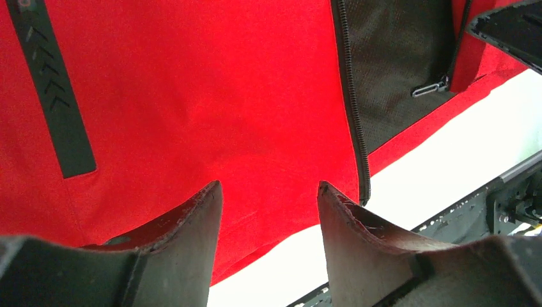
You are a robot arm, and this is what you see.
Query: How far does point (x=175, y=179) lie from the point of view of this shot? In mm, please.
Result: roughly 175mm
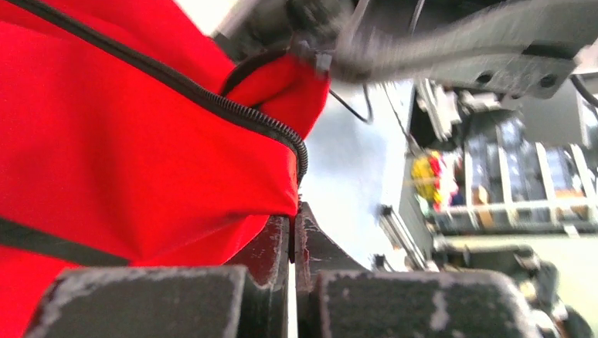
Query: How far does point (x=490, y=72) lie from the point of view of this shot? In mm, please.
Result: roughly 148mm
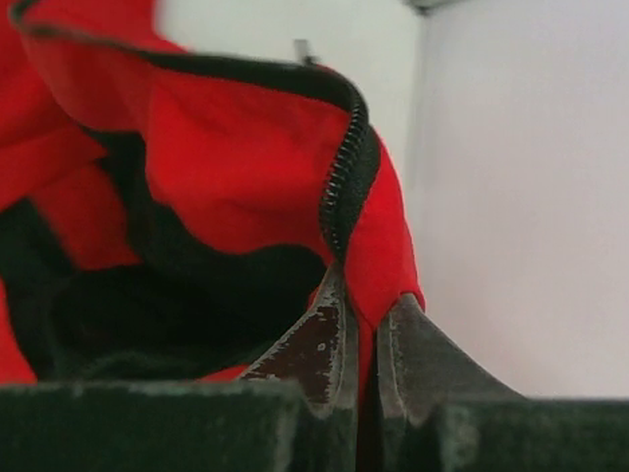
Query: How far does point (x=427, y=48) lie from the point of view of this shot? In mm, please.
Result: roughly 930mm
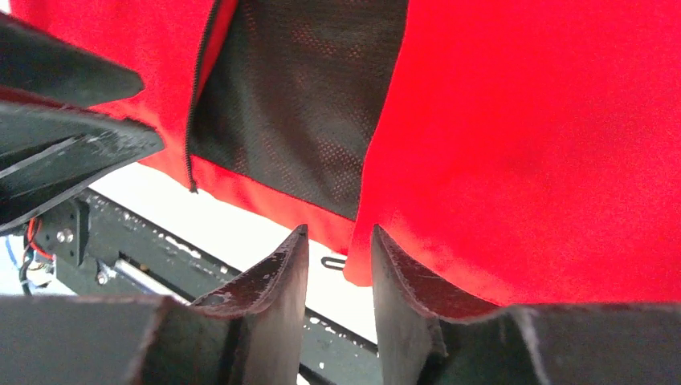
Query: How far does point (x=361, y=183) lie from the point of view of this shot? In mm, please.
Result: roughly 199mm
